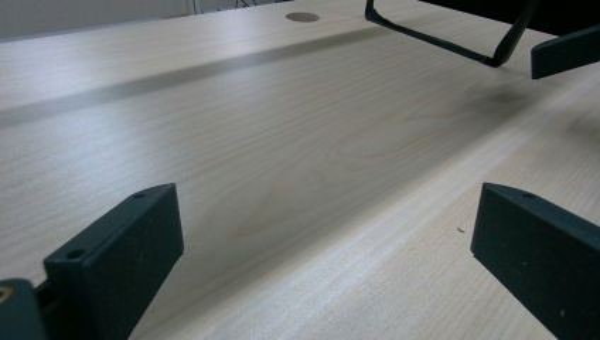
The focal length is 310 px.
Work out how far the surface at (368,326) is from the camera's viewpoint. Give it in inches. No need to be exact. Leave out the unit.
5
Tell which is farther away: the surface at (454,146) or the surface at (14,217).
surface at (454,146)
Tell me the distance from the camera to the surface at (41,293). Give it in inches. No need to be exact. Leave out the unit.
2
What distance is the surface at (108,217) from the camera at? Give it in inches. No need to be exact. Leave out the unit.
3
